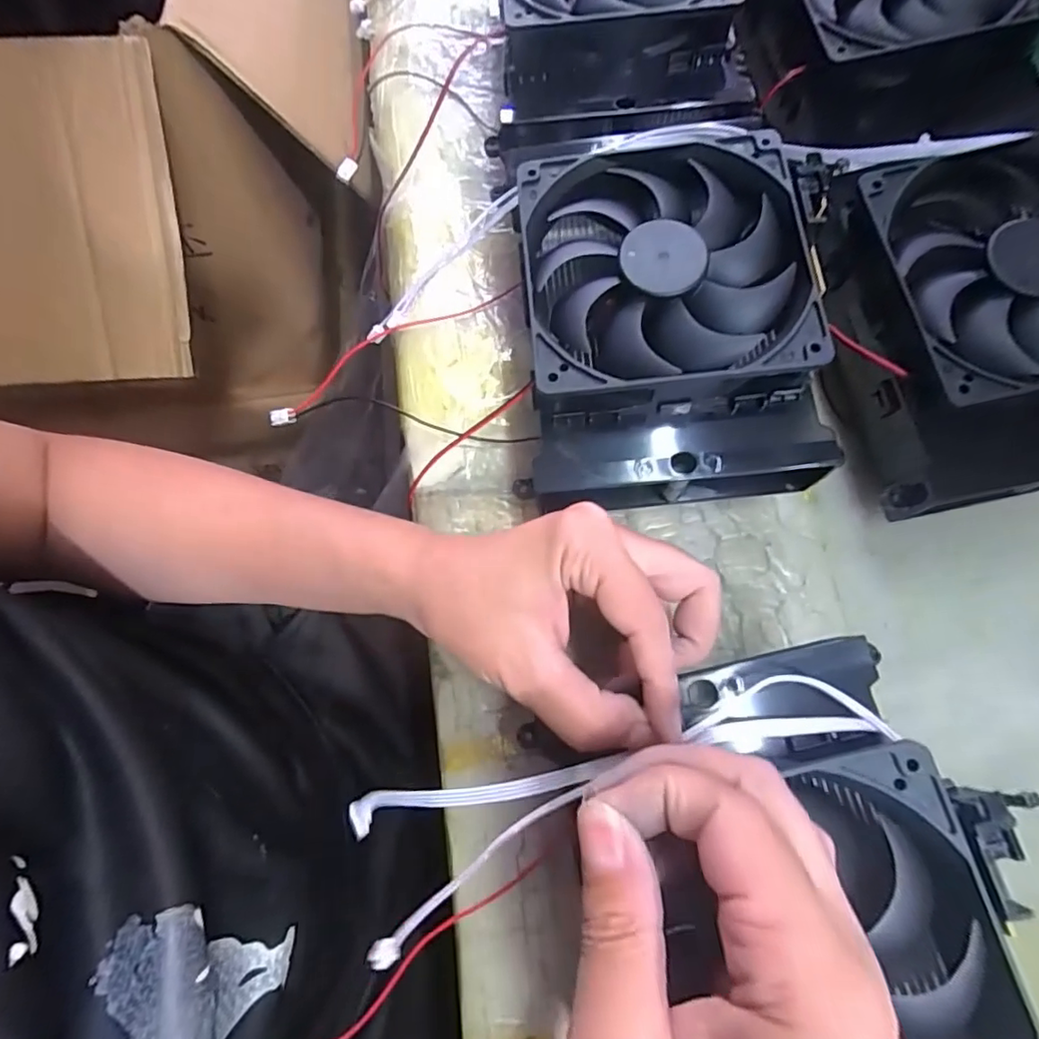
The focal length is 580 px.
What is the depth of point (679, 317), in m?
0.241
